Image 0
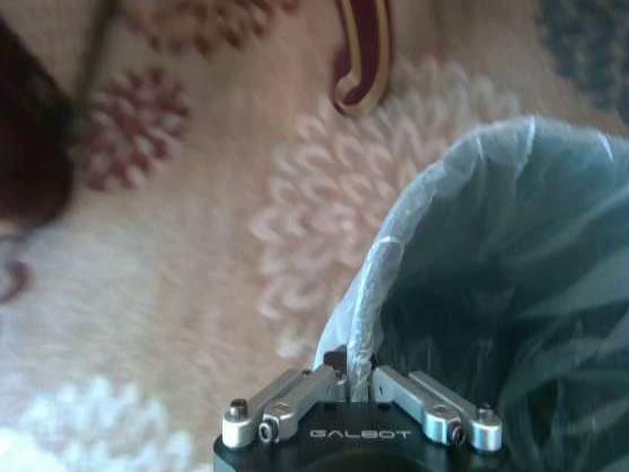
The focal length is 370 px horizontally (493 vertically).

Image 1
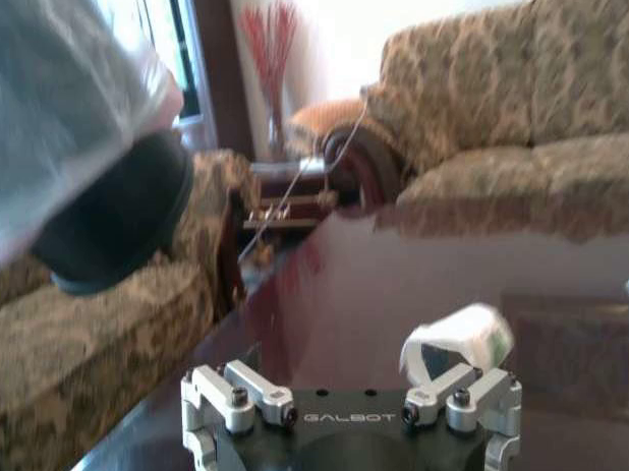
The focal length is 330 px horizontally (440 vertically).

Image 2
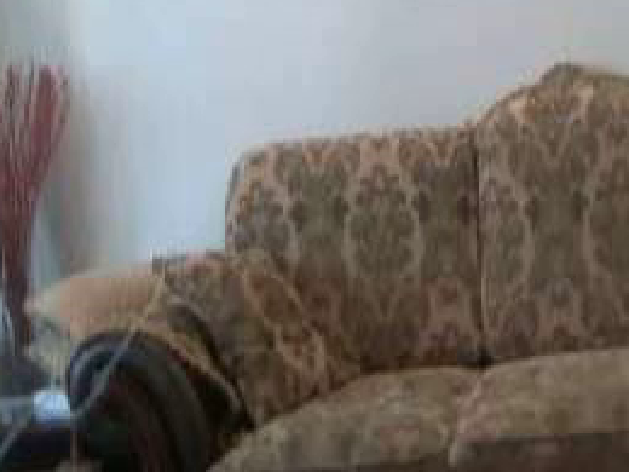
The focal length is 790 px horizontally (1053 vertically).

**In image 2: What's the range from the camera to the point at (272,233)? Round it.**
It's 231 cm away.

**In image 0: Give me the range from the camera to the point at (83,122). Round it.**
67 cm.

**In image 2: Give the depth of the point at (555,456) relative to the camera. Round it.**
Estimated at 107 cm.

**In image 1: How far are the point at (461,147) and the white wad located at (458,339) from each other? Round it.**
The distance is about 156 cm.

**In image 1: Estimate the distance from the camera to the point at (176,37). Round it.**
Approximately 227 cm.

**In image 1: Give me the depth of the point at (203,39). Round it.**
Estimated at 222 cm.

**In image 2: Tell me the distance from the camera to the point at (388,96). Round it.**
Roughly 251 cm from the viewpoint.

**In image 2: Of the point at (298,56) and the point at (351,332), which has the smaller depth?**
The point at (351,332), it seems.

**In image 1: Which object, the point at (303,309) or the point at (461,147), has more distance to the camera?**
It would be the point at (461,147).

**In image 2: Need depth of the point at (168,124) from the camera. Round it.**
It's 276 cm away.

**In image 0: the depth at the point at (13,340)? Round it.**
I'd say 54 cm.

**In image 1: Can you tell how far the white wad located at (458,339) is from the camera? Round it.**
It's about 29 cm away.

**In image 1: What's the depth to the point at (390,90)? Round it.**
It's about 145 cm away.

